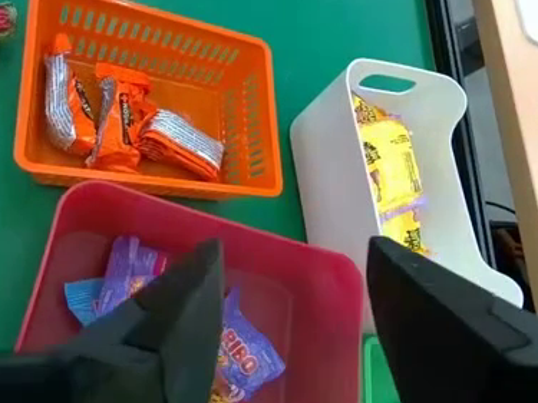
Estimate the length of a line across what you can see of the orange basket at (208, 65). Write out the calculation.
Real span ≈ 15.1 cm
Edges: (22, 79), (274, 102)
Apparent span = √((274 - 22)² + (102 - 79)²) = 253 px
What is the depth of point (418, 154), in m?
0.41
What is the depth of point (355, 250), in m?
0.31
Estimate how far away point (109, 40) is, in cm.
29.5
